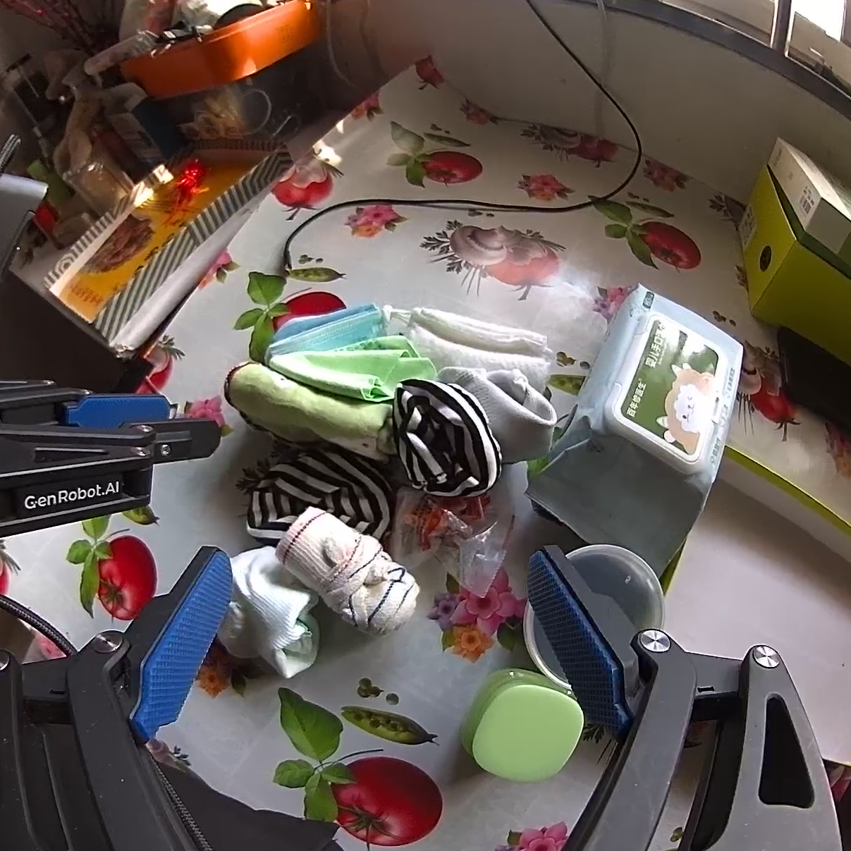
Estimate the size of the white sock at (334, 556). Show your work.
Real span: about 7.9 cm
Edge pixels: (294, 520), (405, 620)
Span in the image = sqrt((405 - 294)^2 + (620 - 520)^2) = 149 px
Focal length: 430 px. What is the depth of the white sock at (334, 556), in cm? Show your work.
Distance from the camera = focal length * real span / span in the image = 430 * 7.9 / 149 = 22.8 cm
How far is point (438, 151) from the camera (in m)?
0.424
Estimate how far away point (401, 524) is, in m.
0.245
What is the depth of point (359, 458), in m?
0.269
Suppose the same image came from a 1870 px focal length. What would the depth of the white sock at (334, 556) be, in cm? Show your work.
Distance from the camera = focal length * real span / span in the image = 1870 * 7.9 / 149 = 99.1 cm
